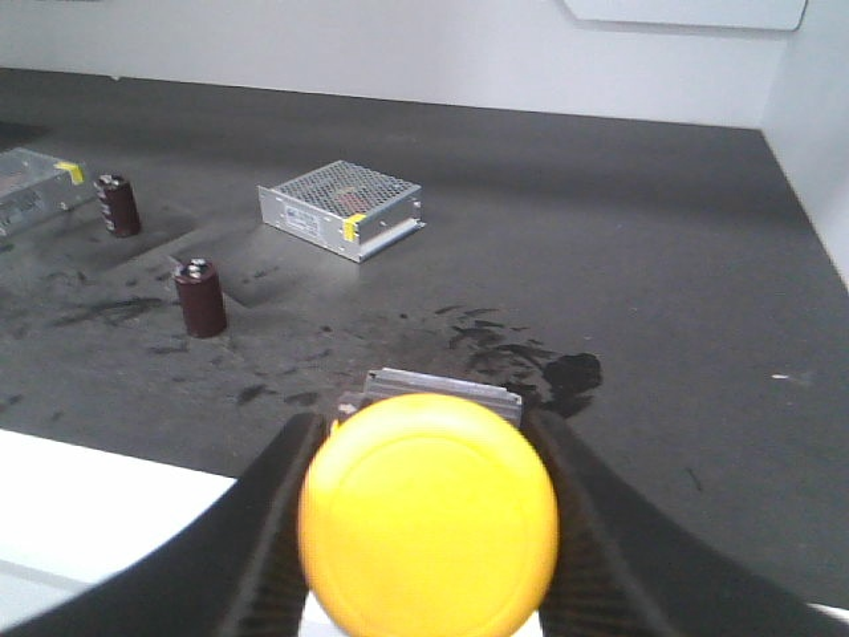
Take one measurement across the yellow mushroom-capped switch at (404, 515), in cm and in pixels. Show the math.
Real span ~ 3.6 cm
Edges: (299, 515), (556, 515)
Span in pixels = 556 - 299 = 257 px
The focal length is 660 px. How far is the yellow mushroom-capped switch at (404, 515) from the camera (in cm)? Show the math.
Distance = focal length * real span / span in pixels = 660 * 3.6 / 257 = 9.2 cm
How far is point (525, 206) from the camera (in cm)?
68.4
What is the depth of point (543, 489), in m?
0.09
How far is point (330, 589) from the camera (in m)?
0.09
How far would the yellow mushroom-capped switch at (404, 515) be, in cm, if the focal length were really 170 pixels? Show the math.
Distance = focal length * real span / span in pixels = 170 * 3.6 / 257 = 2.4 cm
